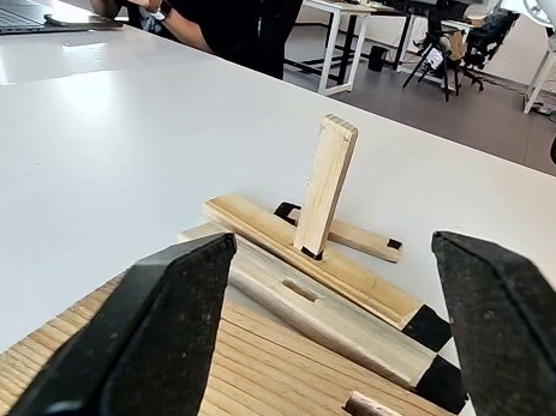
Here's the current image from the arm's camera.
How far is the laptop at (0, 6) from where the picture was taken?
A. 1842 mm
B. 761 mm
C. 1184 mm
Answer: B
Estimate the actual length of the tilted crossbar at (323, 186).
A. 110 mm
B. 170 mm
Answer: A
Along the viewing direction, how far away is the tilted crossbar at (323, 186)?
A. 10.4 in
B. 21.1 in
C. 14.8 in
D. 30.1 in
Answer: A
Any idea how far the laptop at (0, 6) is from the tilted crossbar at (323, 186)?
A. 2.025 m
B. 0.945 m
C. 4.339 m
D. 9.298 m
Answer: B
